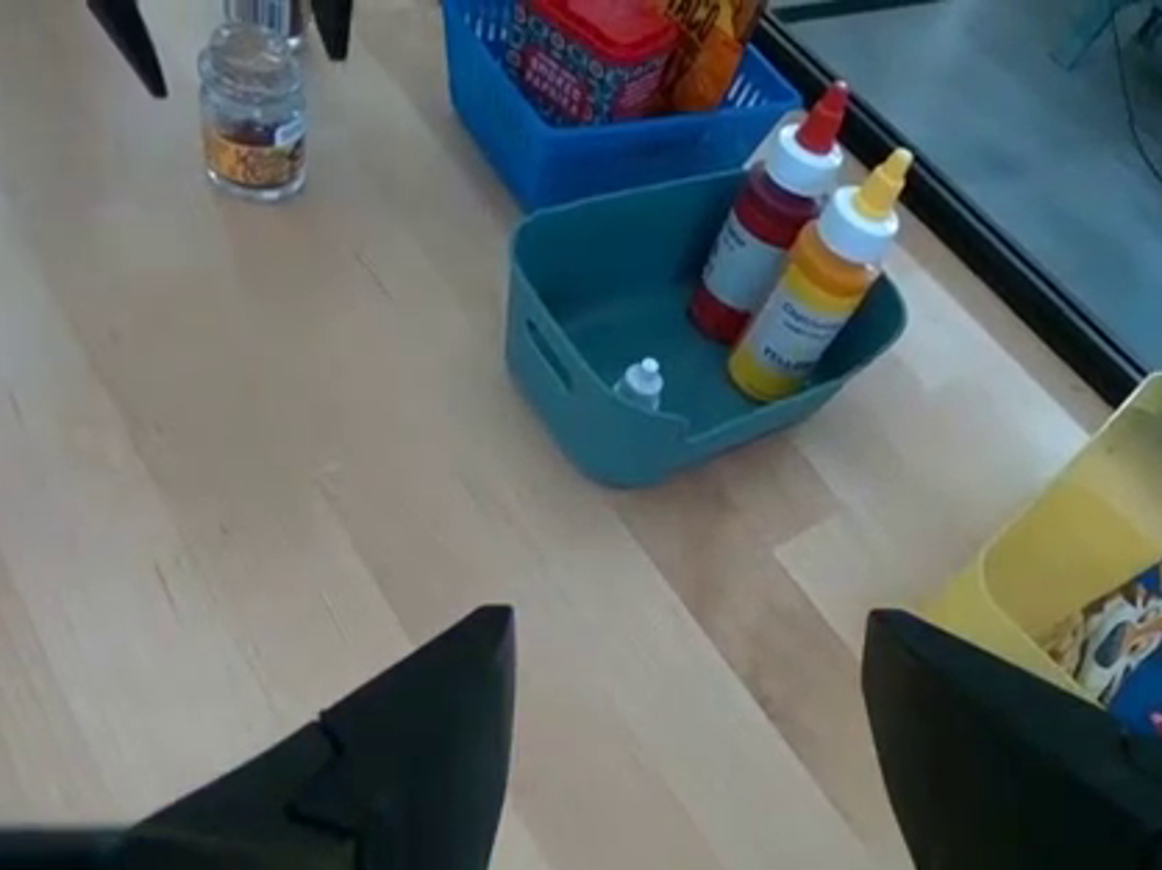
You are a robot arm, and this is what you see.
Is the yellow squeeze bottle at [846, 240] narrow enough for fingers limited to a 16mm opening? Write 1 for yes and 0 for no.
0
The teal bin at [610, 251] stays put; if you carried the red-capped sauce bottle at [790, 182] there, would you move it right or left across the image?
Left
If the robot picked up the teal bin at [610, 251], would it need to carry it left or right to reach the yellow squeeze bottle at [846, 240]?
Right
